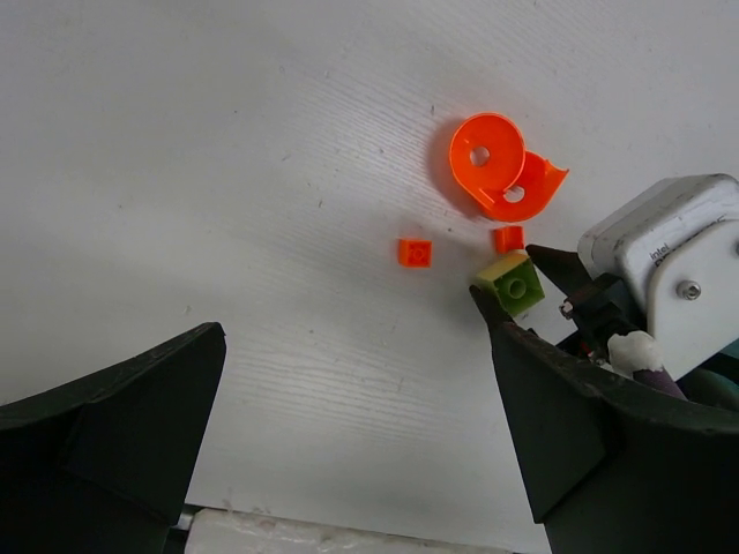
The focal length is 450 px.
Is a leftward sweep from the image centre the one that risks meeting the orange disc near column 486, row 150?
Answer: no
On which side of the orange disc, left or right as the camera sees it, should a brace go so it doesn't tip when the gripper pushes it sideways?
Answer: right
